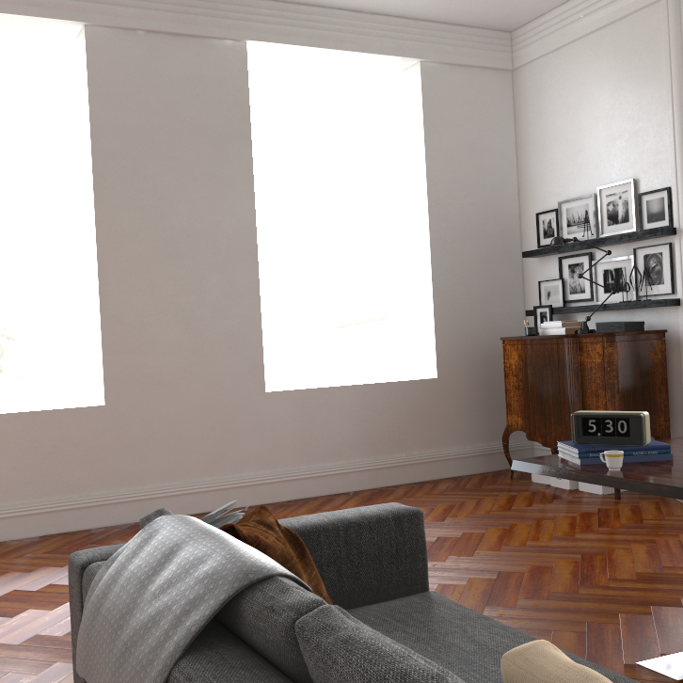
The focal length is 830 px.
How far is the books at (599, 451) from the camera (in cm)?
324.0
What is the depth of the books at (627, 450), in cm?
324.0
